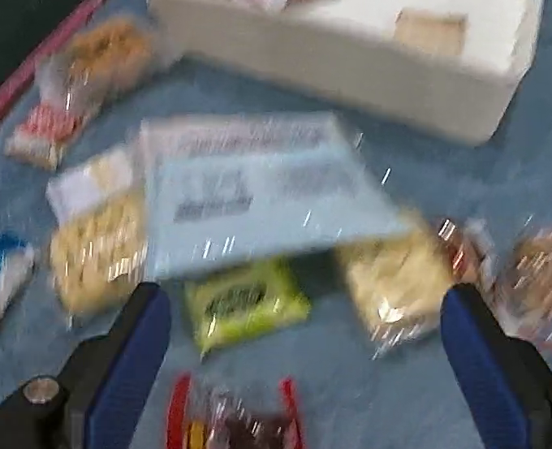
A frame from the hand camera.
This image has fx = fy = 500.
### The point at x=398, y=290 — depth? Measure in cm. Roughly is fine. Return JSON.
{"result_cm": 28}

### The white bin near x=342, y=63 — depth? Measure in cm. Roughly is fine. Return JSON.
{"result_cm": 34}

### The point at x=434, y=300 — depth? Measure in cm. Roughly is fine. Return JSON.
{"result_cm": 28}

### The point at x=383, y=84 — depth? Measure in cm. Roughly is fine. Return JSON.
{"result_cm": 33}

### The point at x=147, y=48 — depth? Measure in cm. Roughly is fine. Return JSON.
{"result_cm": 40}

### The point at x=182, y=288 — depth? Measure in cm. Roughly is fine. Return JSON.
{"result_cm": 33}

